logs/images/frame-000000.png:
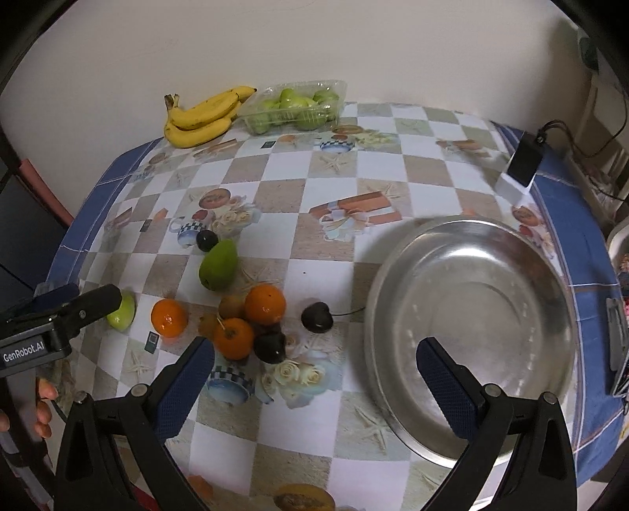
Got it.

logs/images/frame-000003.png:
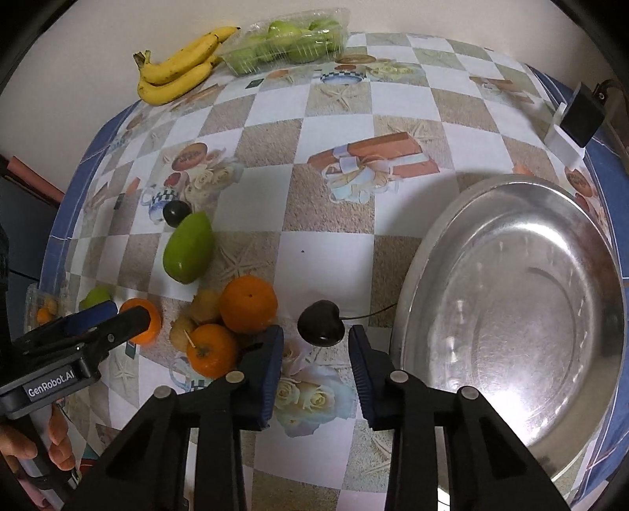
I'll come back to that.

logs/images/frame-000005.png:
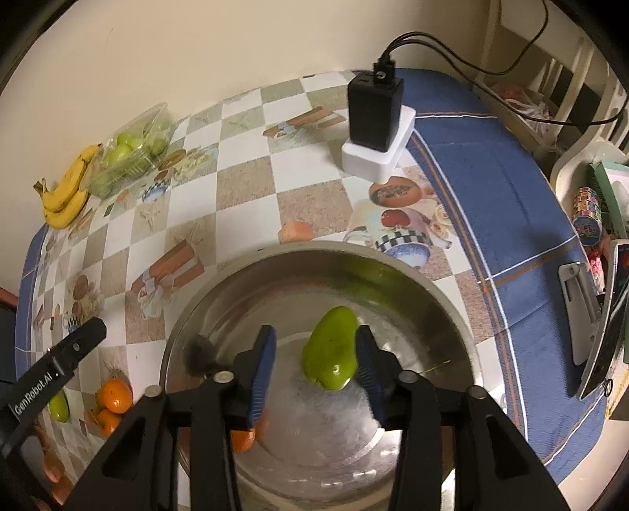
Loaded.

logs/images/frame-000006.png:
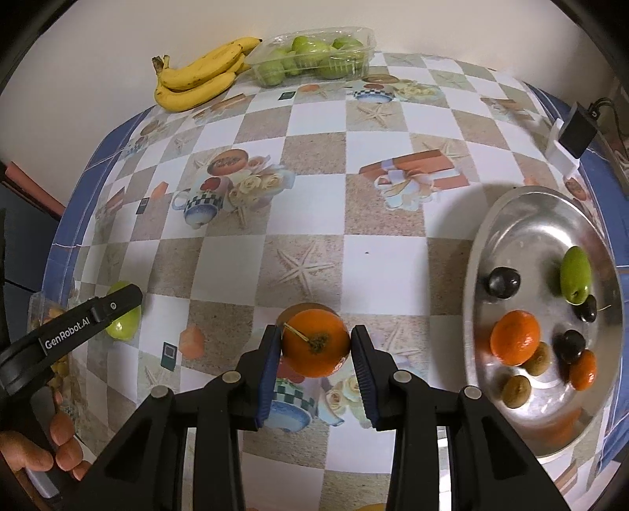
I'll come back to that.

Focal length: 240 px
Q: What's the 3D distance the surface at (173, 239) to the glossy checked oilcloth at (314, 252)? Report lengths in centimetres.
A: 15.8 centimetres
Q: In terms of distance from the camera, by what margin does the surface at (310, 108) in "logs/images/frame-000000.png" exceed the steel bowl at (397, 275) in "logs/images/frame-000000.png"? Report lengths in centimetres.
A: 12.4 centimetres
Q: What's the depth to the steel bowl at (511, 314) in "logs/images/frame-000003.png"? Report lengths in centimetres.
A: 12.5 centimetres
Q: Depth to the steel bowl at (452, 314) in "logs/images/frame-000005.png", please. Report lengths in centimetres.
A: 14.0 centimetres
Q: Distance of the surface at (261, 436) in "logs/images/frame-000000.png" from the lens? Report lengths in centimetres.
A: 17.4 centimetres
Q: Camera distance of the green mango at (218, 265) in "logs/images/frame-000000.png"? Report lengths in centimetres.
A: 22.7 centimetres
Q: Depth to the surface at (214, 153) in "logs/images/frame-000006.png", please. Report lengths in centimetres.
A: 25.4 centimetres
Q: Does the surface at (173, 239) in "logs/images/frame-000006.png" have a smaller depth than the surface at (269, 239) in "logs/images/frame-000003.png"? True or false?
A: false
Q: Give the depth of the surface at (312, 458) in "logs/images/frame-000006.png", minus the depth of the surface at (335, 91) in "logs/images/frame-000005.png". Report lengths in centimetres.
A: -14.2 centimetres
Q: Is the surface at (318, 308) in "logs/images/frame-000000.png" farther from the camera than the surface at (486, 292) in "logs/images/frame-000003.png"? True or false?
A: true
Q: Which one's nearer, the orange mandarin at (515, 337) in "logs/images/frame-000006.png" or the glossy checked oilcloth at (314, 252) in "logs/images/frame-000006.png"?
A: the orange mandarin
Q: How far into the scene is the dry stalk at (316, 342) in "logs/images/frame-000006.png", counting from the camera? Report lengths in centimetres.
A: 11.2 centimetres
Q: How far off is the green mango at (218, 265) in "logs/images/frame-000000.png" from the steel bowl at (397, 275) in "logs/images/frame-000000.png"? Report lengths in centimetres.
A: 17.0 centimetres
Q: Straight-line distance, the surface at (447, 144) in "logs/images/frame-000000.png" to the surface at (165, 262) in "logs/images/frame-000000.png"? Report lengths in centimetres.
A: 46.6 centimetres
